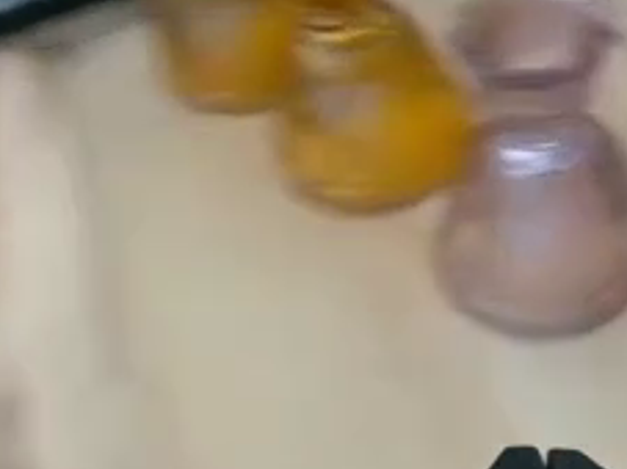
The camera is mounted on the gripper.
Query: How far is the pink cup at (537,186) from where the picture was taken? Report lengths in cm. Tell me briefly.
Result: In camera coordinates, the pink cup at (537,186) has a depth of 24.1 centimetres.
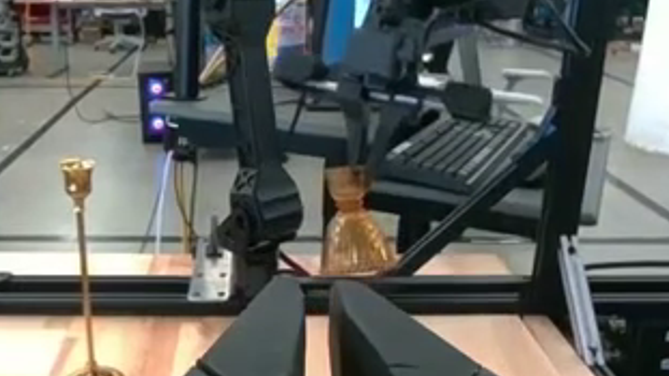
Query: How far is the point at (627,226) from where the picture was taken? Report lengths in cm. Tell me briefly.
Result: In camera coordinates, the point at (627,226) has a depth of 279.0 centimetres.
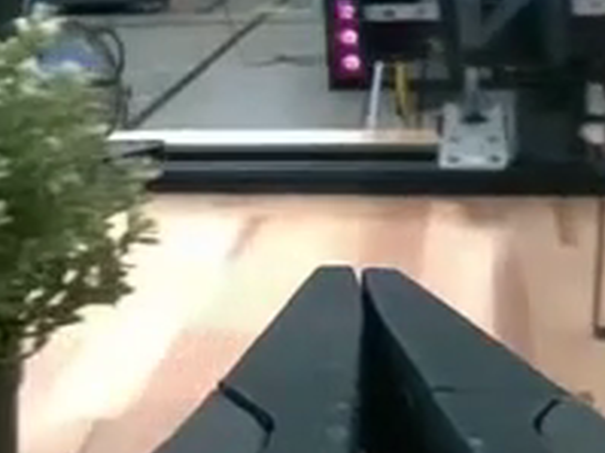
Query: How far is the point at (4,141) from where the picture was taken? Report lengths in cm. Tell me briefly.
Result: In camera coordinates, the point at (4,141) has a depth of 31.1 centimetres.
